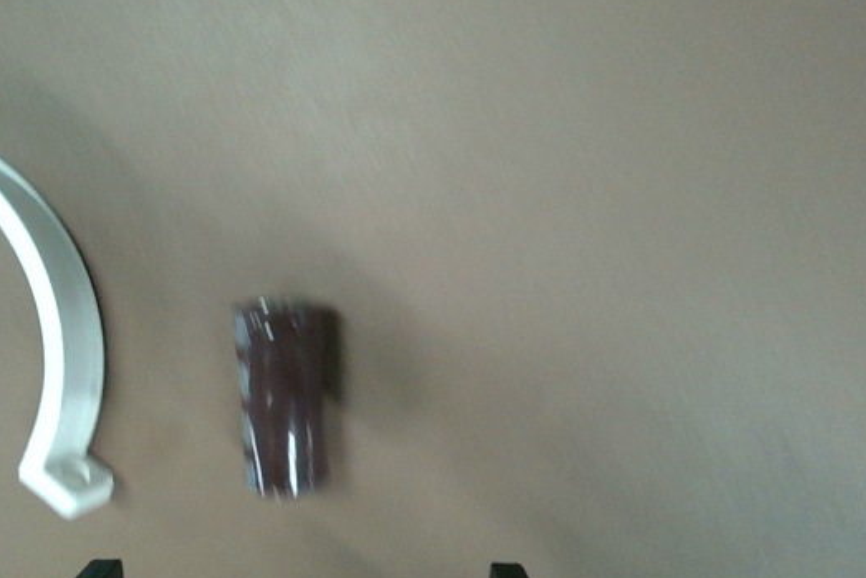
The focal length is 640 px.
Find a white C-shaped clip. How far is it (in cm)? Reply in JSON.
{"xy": [60, 333], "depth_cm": 21.5}
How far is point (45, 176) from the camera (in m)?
0.232
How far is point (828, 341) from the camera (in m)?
0.197
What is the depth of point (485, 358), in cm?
21.6
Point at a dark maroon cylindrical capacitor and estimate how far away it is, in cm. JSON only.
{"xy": [287, 398], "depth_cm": 20.3}
